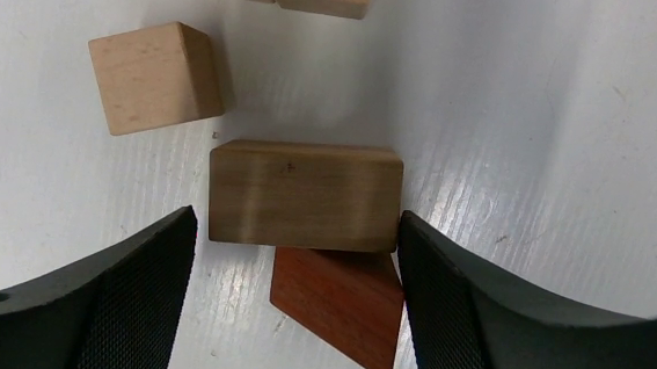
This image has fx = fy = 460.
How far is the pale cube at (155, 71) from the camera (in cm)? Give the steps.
Actual size ≈ 2.9 cm
Opposite edges: (147, 28), (167, 126)
Size in pixels = √((167 − 147)² + (126 − 28)²) = 100 px
Depth = focal length × actual size / size in pixels = 460 × 2.9 / 100 = 13.3 cm
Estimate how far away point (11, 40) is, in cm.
16.7
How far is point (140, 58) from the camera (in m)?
0.14
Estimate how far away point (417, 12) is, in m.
0.16
